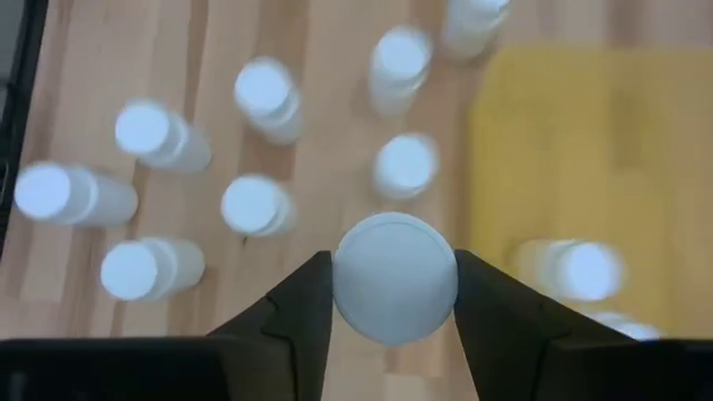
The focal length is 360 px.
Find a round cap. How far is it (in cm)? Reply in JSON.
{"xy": [394, 257], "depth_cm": 9.9}
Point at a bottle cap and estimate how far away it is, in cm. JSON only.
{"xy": [263, 82], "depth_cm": 23.4}
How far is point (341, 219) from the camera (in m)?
0.296
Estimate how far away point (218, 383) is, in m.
0.036
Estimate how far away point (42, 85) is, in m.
0.307
